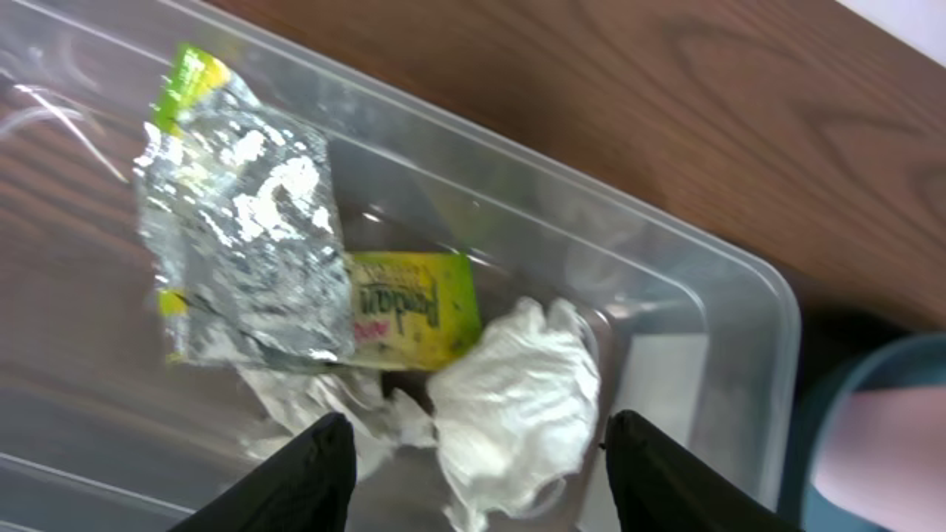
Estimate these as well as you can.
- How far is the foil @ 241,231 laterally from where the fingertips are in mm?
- Left by 75 millimeters.
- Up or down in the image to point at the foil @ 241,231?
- Up.
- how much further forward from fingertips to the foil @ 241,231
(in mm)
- 72 millimeters.
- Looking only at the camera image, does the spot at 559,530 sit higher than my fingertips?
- No.
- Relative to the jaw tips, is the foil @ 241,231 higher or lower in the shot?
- Higher.
